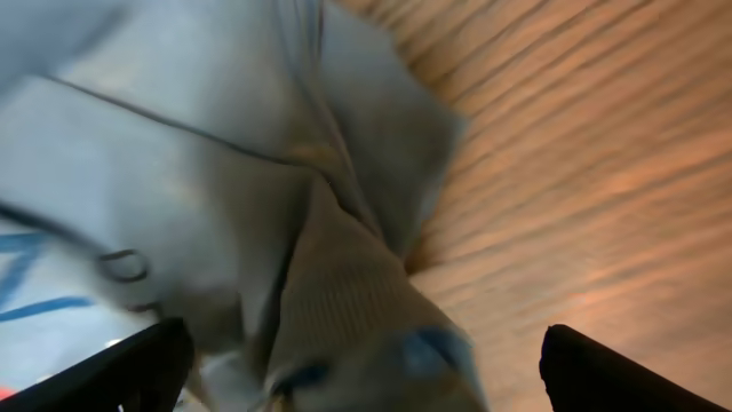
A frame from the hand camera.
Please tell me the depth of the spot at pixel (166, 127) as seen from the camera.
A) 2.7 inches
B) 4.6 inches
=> B
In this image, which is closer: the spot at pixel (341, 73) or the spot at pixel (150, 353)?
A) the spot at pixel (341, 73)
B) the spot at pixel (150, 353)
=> B
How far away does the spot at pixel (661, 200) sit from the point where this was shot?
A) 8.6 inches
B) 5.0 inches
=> B
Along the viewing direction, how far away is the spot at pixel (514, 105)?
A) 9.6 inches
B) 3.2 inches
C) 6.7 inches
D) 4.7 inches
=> D
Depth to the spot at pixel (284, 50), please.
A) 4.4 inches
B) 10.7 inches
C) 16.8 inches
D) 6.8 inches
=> A
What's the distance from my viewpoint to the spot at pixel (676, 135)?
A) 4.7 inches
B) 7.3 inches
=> A
